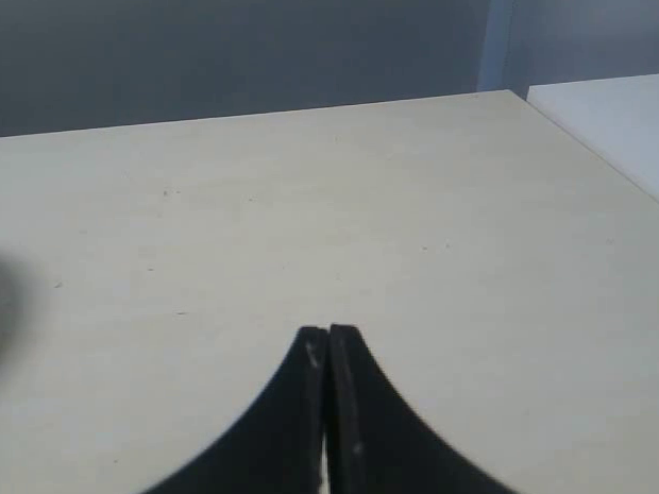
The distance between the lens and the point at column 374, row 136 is 59.5 cm.
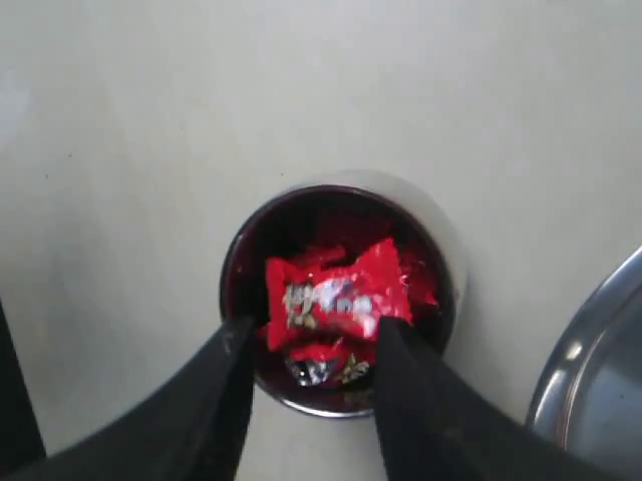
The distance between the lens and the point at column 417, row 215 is 12.8 cm.
